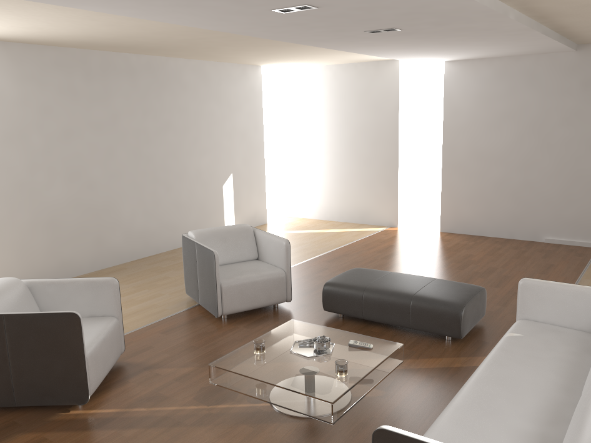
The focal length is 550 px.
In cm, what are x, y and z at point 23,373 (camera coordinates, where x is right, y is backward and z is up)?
(-168, -343, -94)

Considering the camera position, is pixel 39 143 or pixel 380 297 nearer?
pixel 380 297

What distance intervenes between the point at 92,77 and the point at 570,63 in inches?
232

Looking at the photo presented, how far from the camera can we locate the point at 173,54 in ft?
23.4

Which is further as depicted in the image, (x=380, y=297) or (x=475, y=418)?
(x=380, y=297)

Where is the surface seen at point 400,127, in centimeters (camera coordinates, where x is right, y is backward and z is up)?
(164, -860, 147)

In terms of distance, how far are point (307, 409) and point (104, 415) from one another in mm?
1305

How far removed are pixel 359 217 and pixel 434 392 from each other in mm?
5749

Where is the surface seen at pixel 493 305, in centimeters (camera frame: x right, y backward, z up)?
(186, -517, -79)

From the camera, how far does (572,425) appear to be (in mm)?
2198

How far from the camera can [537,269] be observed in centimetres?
630

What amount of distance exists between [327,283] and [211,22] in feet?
7.80

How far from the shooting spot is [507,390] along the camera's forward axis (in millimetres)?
2830

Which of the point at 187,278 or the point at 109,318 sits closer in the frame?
the point at 109,318

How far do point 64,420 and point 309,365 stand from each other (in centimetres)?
154

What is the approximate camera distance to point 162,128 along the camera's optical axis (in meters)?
7.41

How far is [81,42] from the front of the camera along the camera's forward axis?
582 centimetres

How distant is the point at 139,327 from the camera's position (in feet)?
16.1

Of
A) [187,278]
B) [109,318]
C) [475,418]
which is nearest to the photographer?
[475,418]

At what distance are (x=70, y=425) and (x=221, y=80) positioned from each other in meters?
5.94

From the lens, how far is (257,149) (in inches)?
357

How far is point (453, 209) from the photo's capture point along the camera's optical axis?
8.26 metres

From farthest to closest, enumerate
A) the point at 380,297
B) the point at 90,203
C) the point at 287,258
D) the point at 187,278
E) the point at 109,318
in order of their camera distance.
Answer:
the point at 90,203
the point at 187,278
the point at 287,258
the point at 380,297
the point at 109,318
